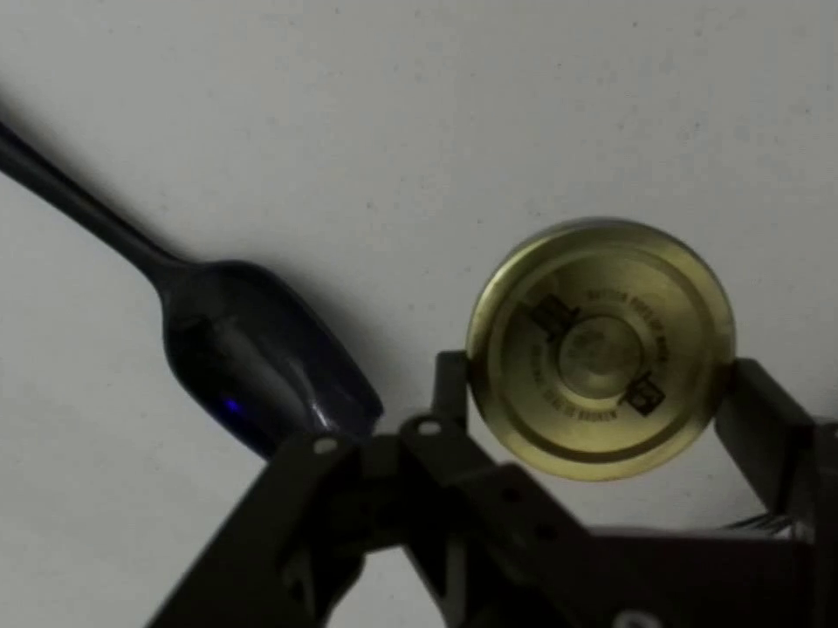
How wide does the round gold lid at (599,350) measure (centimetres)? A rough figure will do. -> About 6 cm across.
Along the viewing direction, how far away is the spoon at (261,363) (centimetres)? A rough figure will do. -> I'd say 21 cm.
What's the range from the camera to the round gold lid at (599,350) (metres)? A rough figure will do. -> Roughly 0.15 m from the viewpoint.
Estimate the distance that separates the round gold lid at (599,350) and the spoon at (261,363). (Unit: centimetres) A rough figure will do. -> About 12 cm.
